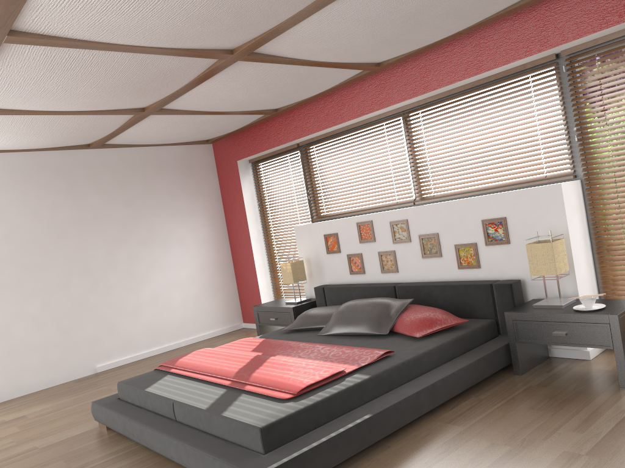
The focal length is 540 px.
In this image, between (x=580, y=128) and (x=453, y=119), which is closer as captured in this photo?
(x=580, y=128)

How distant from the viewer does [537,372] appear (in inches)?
140

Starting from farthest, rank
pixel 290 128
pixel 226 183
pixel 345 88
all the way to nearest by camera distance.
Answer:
pixel 226 183 → pixel 290 128 → pixel 345 88

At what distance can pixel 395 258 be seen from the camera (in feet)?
15.7

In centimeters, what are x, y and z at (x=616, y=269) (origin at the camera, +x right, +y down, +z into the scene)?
(207, 24, 368)

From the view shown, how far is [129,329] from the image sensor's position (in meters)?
6.09

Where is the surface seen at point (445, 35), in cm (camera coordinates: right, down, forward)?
(94, -140, 382)

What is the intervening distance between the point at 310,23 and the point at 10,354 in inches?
173

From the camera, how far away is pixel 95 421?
411cm

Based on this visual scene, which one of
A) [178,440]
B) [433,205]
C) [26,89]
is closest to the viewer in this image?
[178,440]

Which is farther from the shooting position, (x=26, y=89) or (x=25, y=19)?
(x=26, y=89)

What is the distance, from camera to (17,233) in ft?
17.9

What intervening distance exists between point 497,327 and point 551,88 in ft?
5.80

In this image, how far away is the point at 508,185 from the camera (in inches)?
166

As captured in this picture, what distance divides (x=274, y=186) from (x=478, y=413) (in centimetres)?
396

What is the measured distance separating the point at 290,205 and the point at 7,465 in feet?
12.3

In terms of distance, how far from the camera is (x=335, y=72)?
4.32 m

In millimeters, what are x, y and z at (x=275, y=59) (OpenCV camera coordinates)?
(-252, -1195, 3700)

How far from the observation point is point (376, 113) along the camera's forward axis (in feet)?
16.3

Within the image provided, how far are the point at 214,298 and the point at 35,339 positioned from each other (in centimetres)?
208

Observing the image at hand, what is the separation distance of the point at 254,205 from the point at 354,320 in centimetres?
299

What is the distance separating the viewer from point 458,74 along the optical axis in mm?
4178

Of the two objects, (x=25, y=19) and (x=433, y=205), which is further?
(x=433, y=205)
